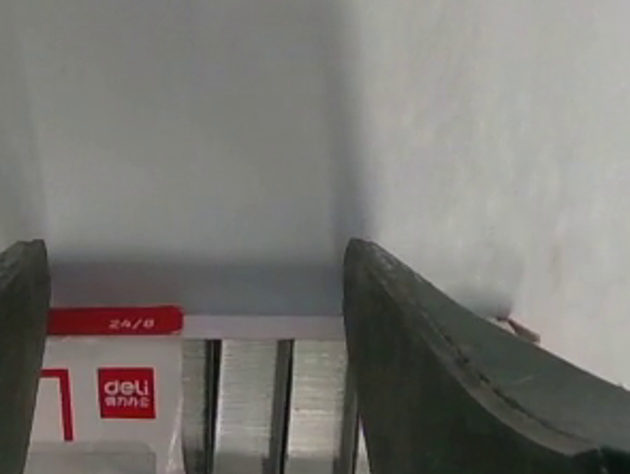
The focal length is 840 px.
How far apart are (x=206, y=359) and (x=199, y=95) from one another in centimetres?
5.0

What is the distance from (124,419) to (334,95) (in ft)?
0.229

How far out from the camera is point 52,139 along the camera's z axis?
14.2 cm

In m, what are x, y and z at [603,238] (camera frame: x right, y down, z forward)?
(0.051, 0.000, 0.157)

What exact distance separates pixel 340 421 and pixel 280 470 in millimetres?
16

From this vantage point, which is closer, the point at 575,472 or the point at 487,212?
the point at 575,472

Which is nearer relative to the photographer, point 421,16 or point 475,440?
point 475,440

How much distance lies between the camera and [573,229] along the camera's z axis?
156mm

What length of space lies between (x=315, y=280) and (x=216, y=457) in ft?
0.136

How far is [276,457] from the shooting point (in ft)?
0.548

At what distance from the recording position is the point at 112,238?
14.9cm

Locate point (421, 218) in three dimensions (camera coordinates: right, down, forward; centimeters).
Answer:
(1.9, -0.3, 15.3)

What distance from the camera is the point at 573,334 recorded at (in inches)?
6.43

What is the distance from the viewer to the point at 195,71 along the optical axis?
14.0cm

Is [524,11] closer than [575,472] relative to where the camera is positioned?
No

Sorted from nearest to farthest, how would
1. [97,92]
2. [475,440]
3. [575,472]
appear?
[575,472] → [475,440] → [97,92]

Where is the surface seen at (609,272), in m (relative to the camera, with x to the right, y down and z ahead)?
(0.052, 0.006, 0.159)

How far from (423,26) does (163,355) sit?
0.073 m

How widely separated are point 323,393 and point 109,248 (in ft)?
0.162

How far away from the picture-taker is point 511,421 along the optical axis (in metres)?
0.077

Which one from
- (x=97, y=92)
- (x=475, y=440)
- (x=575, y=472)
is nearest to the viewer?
(x=575, y=472)

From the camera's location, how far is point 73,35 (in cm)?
13.6

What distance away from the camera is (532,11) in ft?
0.465
